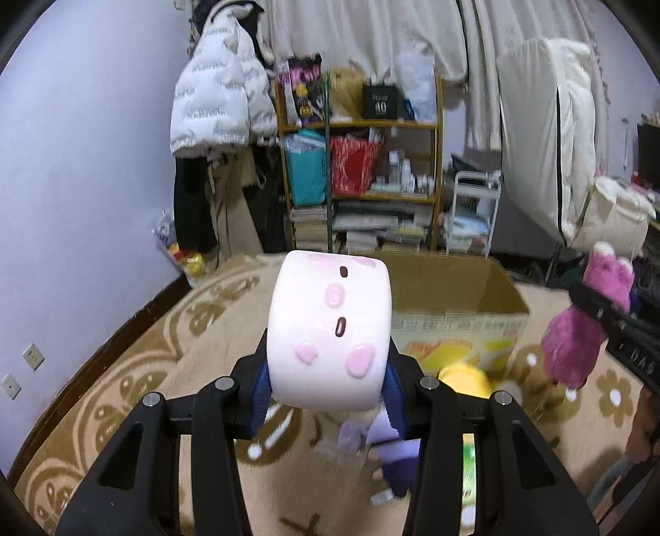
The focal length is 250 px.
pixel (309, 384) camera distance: 8.9 centimeters
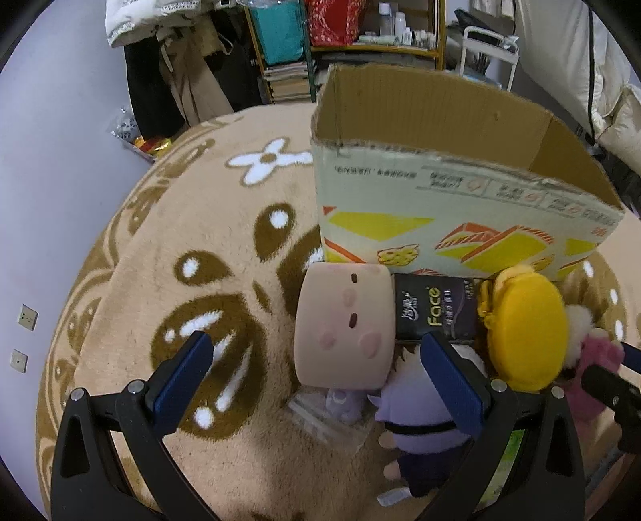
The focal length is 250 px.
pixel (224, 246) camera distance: 21.0 centimeters
